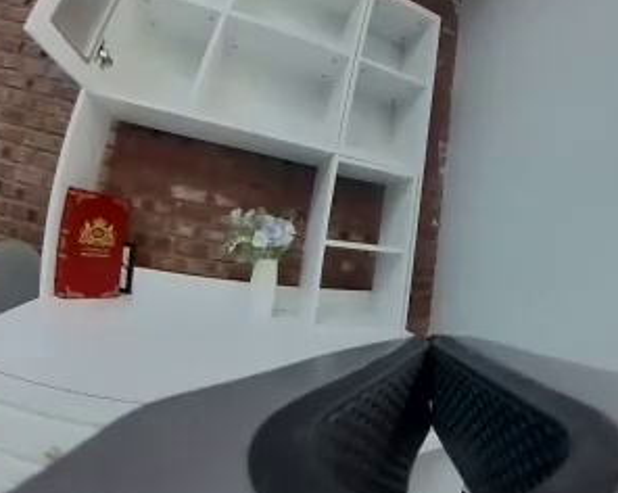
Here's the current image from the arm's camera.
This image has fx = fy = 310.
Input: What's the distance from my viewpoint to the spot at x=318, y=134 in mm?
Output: 1110 mm
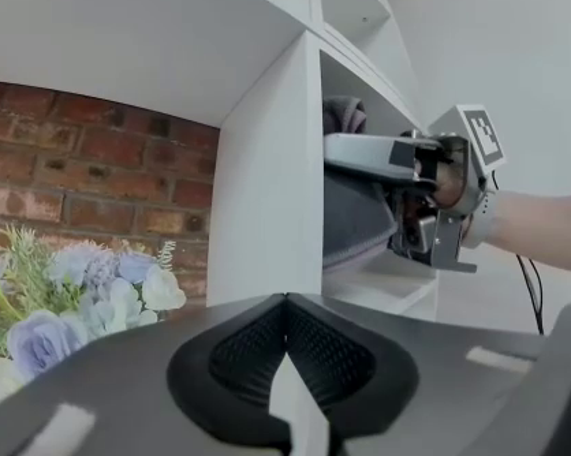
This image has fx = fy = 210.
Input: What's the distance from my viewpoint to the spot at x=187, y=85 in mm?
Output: 207 mm
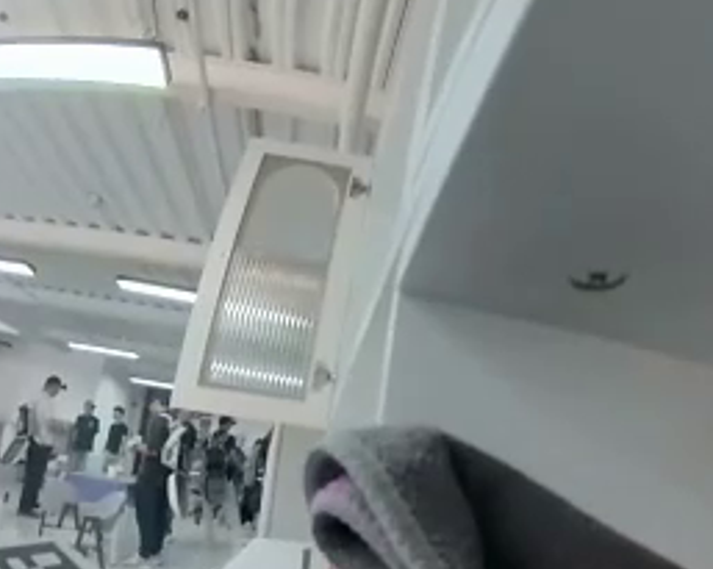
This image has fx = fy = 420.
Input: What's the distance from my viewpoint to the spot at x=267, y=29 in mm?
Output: 1852 mm
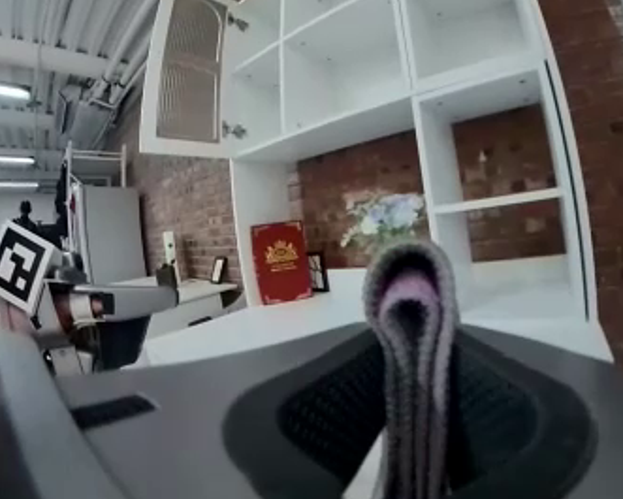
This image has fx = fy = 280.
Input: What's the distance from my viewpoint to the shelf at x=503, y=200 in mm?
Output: 449 mm
